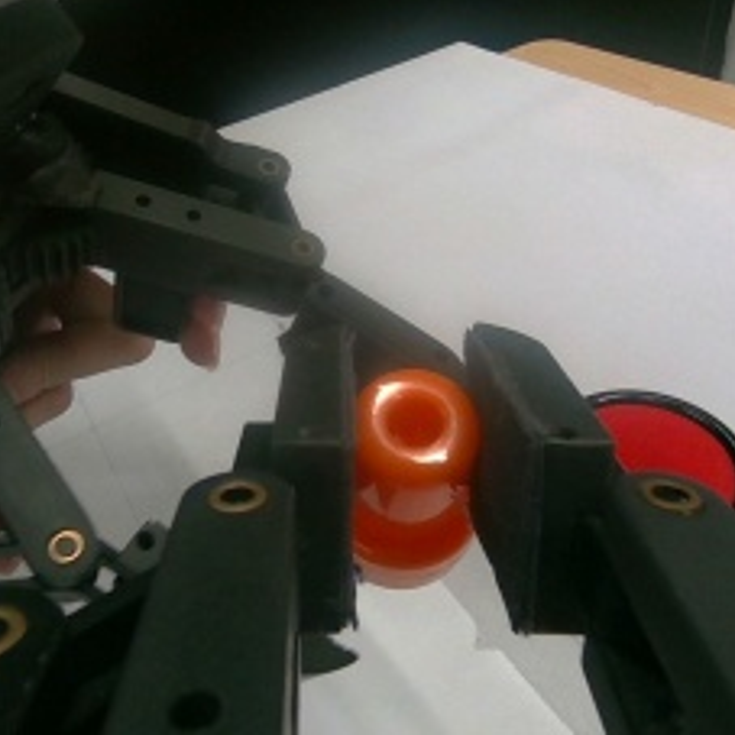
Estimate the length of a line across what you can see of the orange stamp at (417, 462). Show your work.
Actual size ≈ 2.9 cm
Endpoints: (414, 582), (420, 371)
Size in the image = √((420 - 414)² + (582 - 371)²) = 211 px
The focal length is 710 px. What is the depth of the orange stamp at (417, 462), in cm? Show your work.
Depth = focal length × actual size / size in the image = 710 × 2.9 / 211 = 9.8 cm
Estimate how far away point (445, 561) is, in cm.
9.7
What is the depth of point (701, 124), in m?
0.421
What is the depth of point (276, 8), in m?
0.578
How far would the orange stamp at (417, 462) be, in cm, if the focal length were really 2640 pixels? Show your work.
Depth = focal length × actual size / size in the image = 2640 × 2.9 / 211 = 36.3 cm
